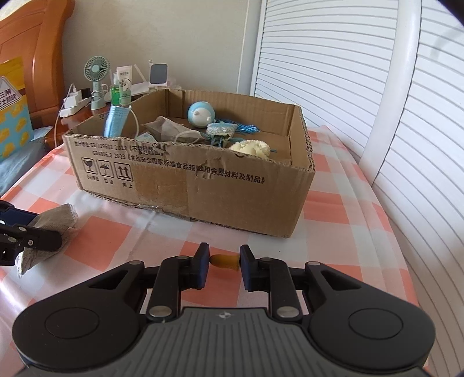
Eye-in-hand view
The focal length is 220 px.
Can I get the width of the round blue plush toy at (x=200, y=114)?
1.8 inches
